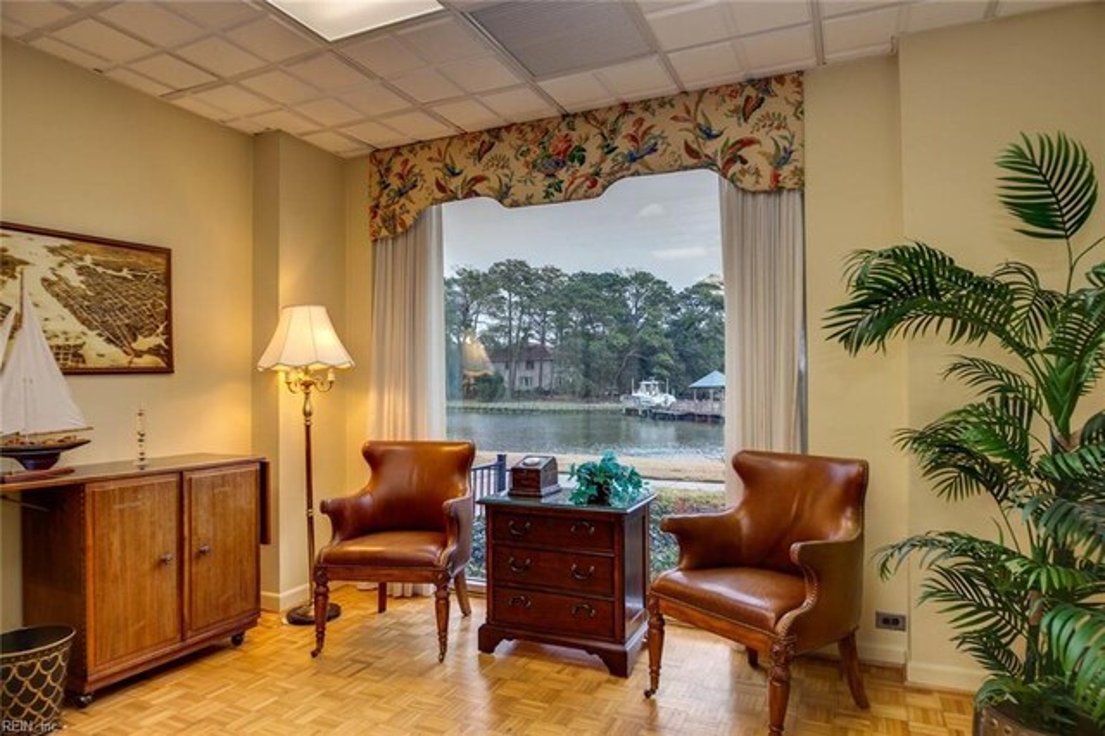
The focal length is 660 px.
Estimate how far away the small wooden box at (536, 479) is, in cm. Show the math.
Edge pixels: (509, 476), (558, 476)
True span ≈ 24.6 cm
Span in the image = 558 - 509 = 49 px
Depth = focal length * true span / span in the image = 660 * 24.6 / 49 = 331.3 cm
